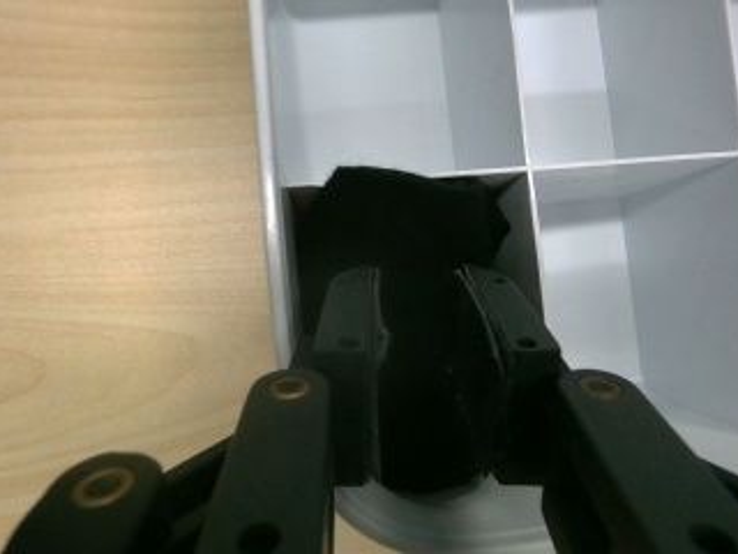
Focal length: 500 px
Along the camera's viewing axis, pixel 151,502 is 53 mm out.
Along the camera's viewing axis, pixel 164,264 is 163 mm out.
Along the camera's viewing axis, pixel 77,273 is 159 mm out.
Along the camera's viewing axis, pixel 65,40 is 162 mm out.
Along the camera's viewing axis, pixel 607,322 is 182 mm out.
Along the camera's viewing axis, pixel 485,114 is 145 mm out.
